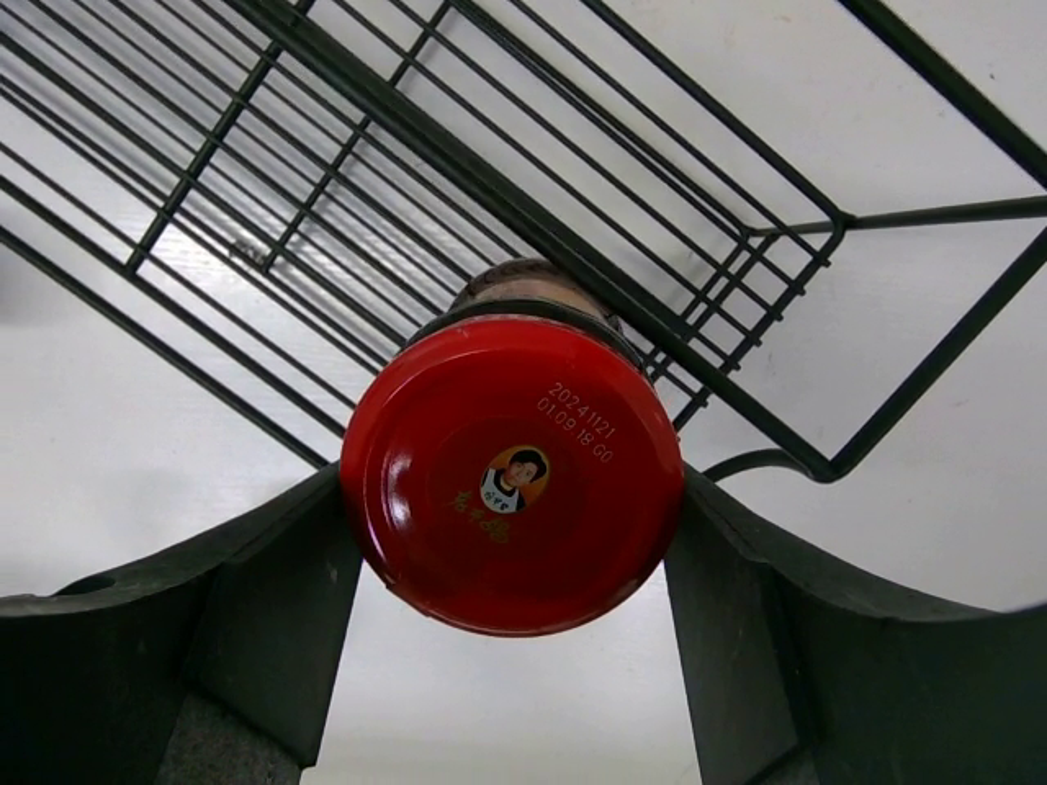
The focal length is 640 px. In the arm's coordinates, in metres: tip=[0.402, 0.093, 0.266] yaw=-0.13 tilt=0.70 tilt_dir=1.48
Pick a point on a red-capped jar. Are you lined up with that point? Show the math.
Red-capped jar: at (514, 465)
Where the gripper would land if it went straight down: (512, 470)
Offset right in the picture ≈ 0.002 m
Offset up in the picture ≈ 0.009 m
Picture right, in the arm's axes = (cos(yaw), sin(yaw)) = (cos(-0.13), sin(-0.13)) = (0.992, -0.130)
Picture up, in the arm's axes = (-sin(yaw), cos(yaw)) = (0.130, 0.992)
Move = offset right × picture right + offset up × picture up = 0.002 × (0.992, -0.130) + 0.009 × (0.130, 0.992) = (0.003, 0.009) m
New position = tip + move = (0.402, 0.093) + (0.003, 0.009) = (0.405, 0.102) m
Distance to move = √(0.003² + 0.009²) = 0.009 m
Lined up (within 0.02 m)? 0.009 < 0.02, so yes
